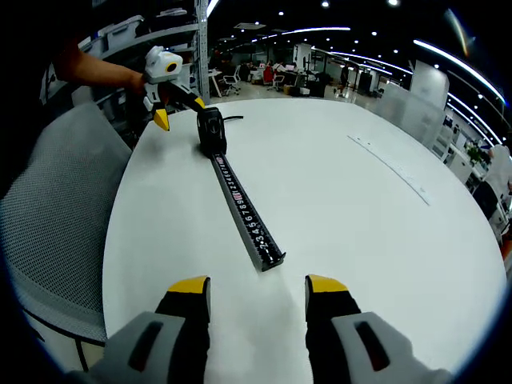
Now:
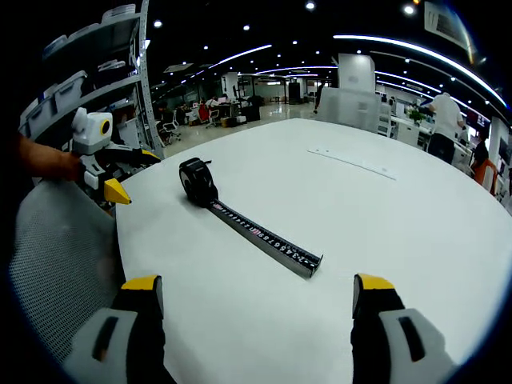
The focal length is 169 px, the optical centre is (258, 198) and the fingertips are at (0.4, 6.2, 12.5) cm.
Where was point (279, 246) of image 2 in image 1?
[249, 221]
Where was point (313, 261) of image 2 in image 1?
[273, 254]
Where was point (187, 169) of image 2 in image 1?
[202, 116]
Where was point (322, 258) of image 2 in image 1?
[283, 255]
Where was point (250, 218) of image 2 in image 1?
[241, 181]
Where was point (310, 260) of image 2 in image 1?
[272, 252]
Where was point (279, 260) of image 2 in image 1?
[243, 236]
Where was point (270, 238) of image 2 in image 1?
[246, 209]
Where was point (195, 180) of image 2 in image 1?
[205, 128]
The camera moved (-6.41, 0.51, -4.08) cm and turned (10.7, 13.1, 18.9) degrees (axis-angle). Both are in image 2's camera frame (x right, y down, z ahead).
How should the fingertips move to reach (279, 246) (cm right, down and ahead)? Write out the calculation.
In image 1: (249, 221)
Lens distortion: small
Without the rotation = (249, 221) rotated by (-10.7, -13.1, -18.9) degrees = (223, 264)
Shift in x = 223 − 279 = -56 px
Pixels from centre = 223 − 258 = -35 px
Depth = (focal length × move right − pixels from centre × move ahead) ÷ shift = (169 × (-6.41) − (-35) × (-4.08)) ÷ (-56) = (-1083.29 − 142.8) ÷ (-56) = -1226.09 ÷ (-56) = 21.9 cm
Right of the camera ≈ 2.7 cm
Down from the camera ≈ 6.4 cm
Offset = (right, down, depth) − fingertips = (2.7, 6.4, 21.9) − (0.4, 6.2, 12.5) = (2.3, 0.2, 9.4) cm
Between the fingers? no
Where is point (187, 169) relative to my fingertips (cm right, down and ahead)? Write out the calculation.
In image 1: (202, 116)
Lens distortion: too large to triangulate
Depth ≈ 29.4 cm
Right of the camera ≈ -13.3 cm
Down from the camera ≈ -5.5 cm
Offset = (right, down, depth) − fingertips = (-13.3, -5.5, 29.4) − (0.4, 6.2, 12.5) = (-13.7, -11.7, 16.9) cm
Between the fingers? no
